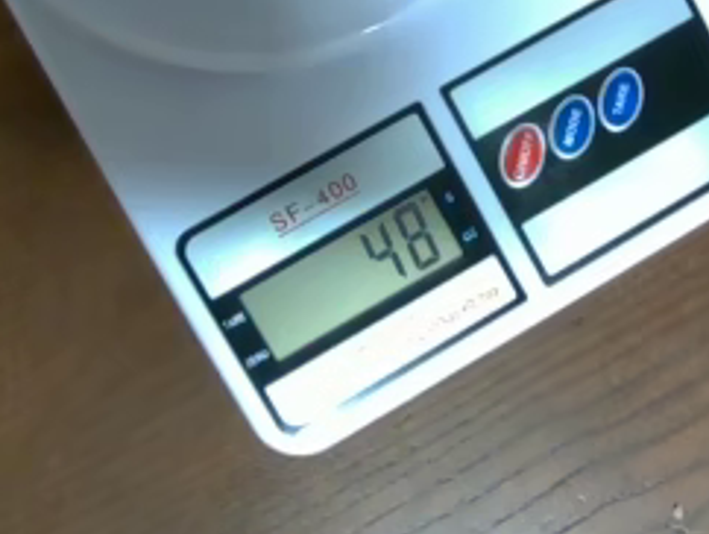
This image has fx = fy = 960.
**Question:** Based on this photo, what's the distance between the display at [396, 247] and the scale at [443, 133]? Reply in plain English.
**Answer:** Around 30 millimeters.

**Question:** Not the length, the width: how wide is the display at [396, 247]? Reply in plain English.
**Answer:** It measures about 18 millimeters.

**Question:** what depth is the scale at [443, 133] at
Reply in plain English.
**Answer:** The camera is 232 millimeters from the scale at [443, 133].

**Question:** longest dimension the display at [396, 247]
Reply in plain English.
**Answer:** 50 millimeters end to end.

